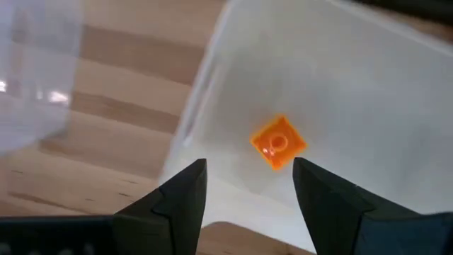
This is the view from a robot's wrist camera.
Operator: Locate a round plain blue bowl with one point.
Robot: I can't find the round plain blue bowl in this picture.
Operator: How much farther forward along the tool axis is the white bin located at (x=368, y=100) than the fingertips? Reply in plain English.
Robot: The approach depth from the fingertips to the white bin located at (x=368, y=100) is about 9.4 centimeters.
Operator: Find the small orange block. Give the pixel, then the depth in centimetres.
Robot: (x=277, y=142), 17.6 centimeters
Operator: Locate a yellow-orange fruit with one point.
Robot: I can't answer that: there isn't a yellow-orange fruit in the photo.
